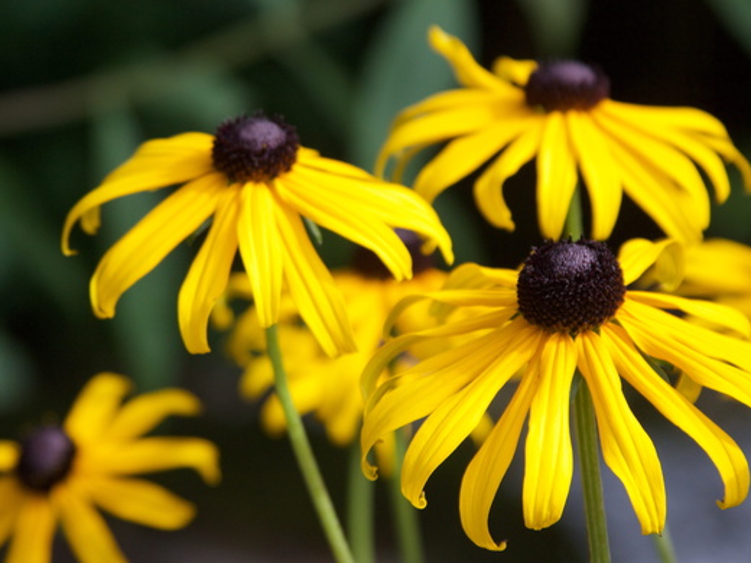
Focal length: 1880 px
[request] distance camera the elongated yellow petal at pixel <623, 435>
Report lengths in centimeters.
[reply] 28.7 centimeters.
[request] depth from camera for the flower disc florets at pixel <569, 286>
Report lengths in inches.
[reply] 11.6 inches.
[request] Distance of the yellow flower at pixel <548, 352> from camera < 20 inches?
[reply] Yes.
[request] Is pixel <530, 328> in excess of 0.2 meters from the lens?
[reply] Yes.
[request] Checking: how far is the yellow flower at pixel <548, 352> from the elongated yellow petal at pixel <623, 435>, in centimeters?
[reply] 1.9 centimeters.
